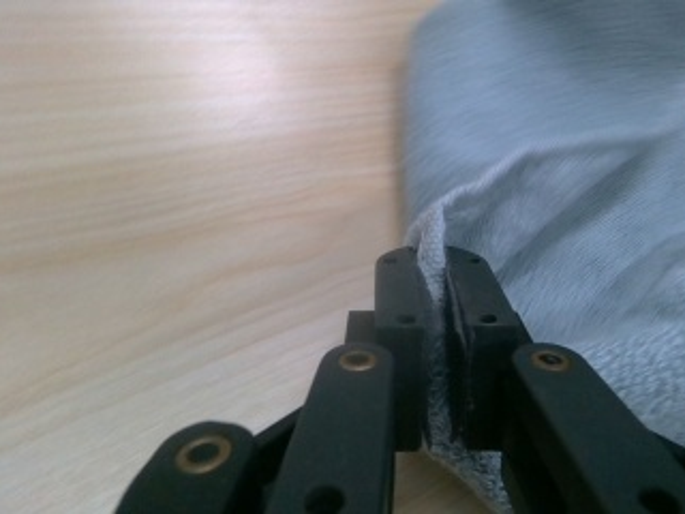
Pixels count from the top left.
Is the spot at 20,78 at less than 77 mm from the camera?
No.
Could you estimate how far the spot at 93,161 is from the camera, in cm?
That's 15.1 cm.
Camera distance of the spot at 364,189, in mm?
It's 170 mm away.
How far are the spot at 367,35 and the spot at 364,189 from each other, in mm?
102 mm or so.
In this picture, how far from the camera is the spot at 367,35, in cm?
The depth is 22.7 cm.
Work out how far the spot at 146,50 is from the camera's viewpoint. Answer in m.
Somewhere near 0.185 m.
